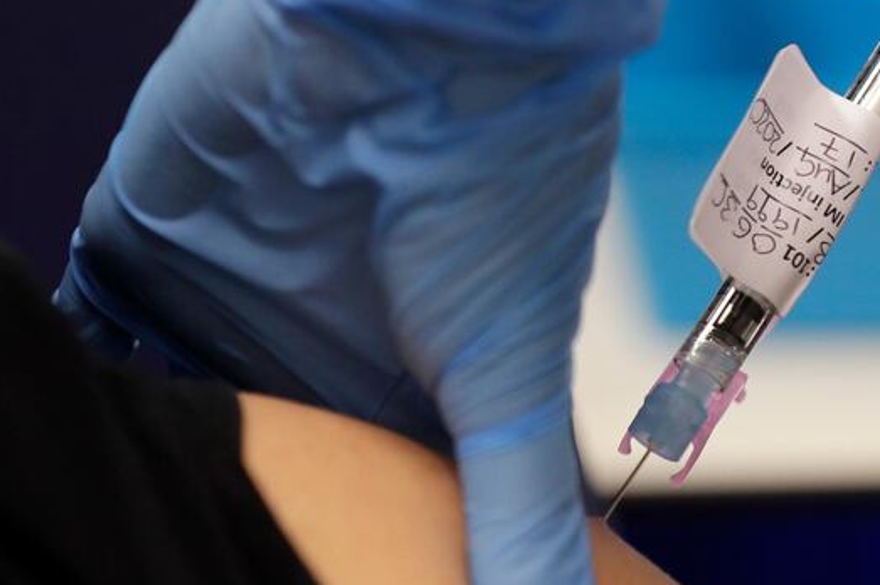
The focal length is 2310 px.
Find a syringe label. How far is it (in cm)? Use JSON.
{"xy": [788, 180], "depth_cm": 37.3}
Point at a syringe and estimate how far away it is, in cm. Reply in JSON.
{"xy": [874, 91], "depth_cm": 37.8}
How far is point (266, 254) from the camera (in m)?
0.363
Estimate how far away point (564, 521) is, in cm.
36.5
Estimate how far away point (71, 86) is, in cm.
46.0
